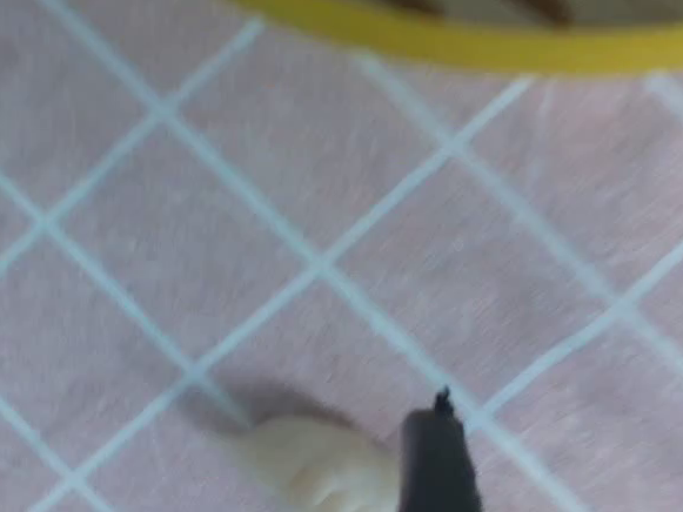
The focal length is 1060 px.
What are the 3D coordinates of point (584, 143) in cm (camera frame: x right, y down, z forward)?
(5.1, -2.4, 22.9)

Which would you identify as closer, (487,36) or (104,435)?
(487,36)

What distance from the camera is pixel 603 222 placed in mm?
231

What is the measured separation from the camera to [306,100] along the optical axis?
231mm

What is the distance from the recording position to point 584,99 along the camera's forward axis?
228mm

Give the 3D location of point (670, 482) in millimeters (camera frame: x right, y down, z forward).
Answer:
(70, 48, 237)

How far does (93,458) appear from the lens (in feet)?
0.800

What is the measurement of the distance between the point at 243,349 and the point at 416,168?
0.182 feet

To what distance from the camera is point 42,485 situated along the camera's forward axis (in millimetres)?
246

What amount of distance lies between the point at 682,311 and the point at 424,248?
55 mm

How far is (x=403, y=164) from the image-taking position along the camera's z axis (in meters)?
0.231

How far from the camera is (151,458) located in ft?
0.797

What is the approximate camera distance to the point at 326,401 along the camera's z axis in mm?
238

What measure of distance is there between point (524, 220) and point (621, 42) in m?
0.068

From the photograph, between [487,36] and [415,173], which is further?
[415,173]

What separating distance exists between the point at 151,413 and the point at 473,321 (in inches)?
2.97

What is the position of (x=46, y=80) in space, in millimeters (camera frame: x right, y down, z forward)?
(-66, -39, 233)

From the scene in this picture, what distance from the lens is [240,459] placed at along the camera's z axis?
0.792 feet

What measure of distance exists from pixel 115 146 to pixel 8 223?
0.031 meters

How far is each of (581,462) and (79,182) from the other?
0.414 feet
